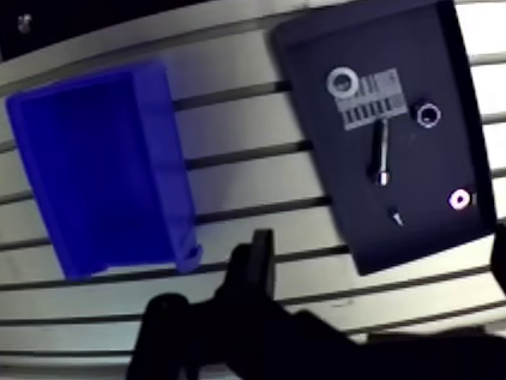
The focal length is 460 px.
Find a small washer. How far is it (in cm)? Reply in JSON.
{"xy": [342, 78], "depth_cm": 33.2}
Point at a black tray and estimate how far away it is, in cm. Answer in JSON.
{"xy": [392, 31], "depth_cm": 31.9}
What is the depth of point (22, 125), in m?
0.274
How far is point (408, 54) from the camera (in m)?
0.325
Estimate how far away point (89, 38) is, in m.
0.320
